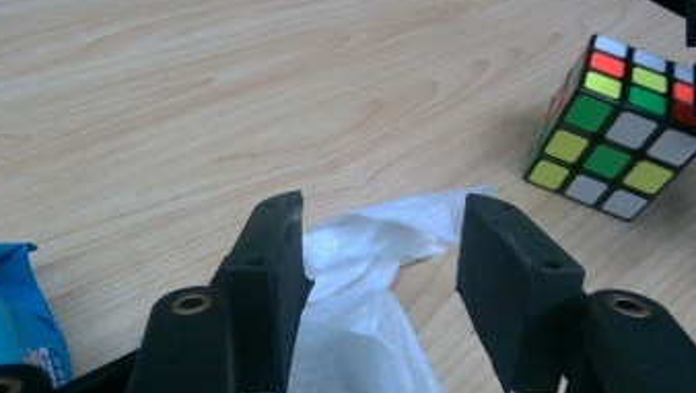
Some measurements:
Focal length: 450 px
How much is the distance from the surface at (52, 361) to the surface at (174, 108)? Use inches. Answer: 5.5 inches
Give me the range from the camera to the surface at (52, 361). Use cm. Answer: 12.7 centimetres
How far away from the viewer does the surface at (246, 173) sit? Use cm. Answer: 20.8 centimetres
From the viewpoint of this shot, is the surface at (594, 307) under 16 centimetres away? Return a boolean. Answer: true
